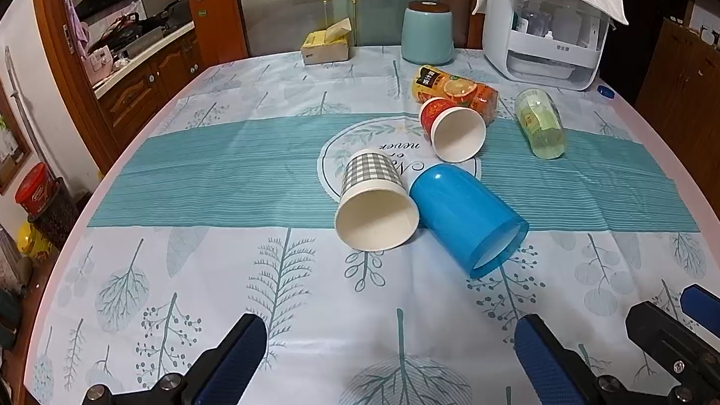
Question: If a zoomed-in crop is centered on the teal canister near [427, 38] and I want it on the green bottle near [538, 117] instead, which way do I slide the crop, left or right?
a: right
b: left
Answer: a: right

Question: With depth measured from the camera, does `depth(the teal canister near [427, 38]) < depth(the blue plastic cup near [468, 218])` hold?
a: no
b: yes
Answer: a: no

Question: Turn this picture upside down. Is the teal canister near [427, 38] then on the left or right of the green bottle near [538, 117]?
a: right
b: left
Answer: a: right

